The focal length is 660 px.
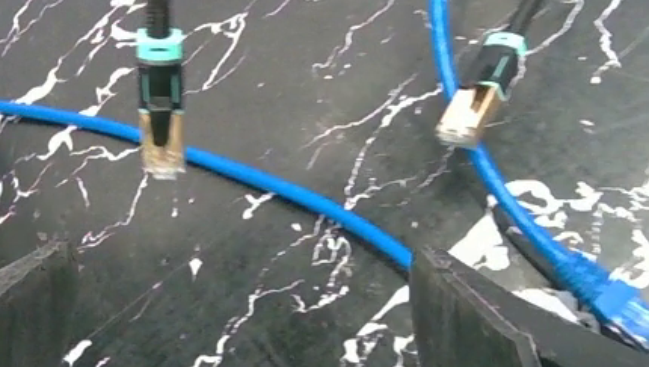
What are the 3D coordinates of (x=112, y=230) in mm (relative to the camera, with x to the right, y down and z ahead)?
(-90, 20, 271)

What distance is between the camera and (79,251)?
27.0cm

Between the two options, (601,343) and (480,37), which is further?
(480,37)

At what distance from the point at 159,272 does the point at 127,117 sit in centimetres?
7.8

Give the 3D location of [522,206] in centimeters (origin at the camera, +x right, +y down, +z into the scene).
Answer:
(6.9, 0.8, 23.5)

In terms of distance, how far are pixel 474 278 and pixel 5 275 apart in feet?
0.28

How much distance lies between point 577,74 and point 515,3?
1.58 inches

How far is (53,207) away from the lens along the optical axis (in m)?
0.28

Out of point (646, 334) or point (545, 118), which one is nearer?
point (646, 334)

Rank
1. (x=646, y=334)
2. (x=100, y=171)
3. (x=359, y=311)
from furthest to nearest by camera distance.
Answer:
(x=100, y=171) → (x=359, y=311) → (x=646, y=334)

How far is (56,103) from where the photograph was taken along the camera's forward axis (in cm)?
30.6

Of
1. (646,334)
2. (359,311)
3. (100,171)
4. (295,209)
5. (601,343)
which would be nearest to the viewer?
(601,343)

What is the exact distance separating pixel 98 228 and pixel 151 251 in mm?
29

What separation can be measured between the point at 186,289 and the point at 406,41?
134mm

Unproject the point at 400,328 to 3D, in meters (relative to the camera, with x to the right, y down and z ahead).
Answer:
(0.026, 0.050, 0.228)

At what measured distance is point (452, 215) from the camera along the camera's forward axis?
239 mm

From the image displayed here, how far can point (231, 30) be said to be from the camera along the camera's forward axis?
0.30 m

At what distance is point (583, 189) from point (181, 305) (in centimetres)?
15.2

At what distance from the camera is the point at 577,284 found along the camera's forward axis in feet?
0.68

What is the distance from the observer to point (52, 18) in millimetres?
329

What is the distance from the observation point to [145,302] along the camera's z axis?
25.4 cm

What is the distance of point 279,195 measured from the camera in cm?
25.4

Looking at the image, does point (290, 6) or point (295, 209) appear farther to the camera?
point (290, 6)
